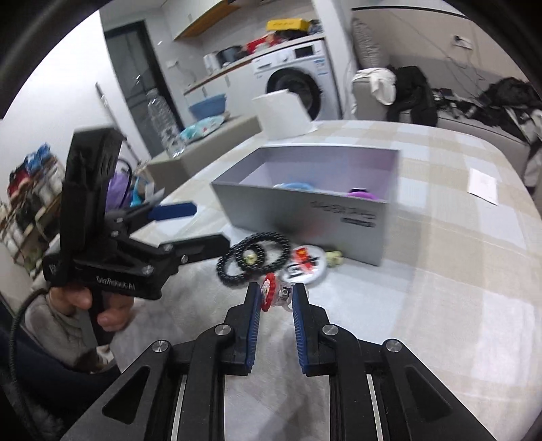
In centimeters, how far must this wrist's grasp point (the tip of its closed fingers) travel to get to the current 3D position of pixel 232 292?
6.7

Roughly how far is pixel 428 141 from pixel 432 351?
1.291 ft

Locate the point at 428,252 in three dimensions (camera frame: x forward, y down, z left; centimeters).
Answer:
(15.0, 1.5, -13.4)

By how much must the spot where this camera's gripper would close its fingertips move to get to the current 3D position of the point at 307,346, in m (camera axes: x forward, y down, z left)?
(-0.059, 0.005, -0.010)

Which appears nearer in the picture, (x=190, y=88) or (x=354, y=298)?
(x=354, y=298)

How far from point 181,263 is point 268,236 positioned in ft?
0.314

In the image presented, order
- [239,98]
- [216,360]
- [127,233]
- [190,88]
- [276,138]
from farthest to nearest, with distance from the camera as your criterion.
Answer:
[190,88] > [239,98] > [276,138] > [127,233] > [216,360]

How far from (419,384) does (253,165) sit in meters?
0.274

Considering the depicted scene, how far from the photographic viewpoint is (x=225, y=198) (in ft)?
0.728

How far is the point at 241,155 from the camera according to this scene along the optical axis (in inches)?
18.14

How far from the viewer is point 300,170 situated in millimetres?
257

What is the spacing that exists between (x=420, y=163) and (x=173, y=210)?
1.152 feet

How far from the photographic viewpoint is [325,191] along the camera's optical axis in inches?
10.03

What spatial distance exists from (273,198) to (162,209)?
0.129 metres

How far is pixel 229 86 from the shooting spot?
59.95 inches

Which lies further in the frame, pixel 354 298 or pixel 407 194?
pixel 407 194

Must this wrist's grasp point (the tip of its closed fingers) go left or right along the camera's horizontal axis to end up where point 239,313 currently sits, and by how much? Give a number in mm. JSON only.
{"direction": "left", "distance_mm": 18}

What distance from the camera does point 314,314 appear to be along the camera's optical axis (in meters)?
0.087

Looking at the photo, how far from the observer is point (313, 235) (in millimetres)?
179

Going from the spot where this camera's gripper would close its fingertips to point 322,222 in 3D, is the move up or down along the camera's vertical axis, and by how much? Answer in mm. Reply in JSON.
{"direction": "up", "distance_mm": 46}

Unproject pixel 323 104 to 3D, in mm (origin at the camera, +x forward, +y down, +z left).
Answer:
(1187, -881, -313)

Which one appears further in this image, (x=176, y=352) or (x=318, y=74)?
(x=318, y=74)

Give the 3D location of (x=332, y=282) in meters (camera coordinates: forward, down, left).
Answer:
(0.161, 0.038, -0.045)

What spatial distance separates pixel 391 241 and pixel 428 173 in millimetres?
156

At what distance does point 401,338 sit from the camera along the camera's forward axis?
0.110m

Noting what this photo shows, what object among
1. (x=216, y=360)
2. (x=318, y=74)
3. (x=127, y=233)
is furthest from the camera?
(x=318, y=74)

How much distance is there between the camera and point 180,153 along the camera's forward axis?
1.698 feet
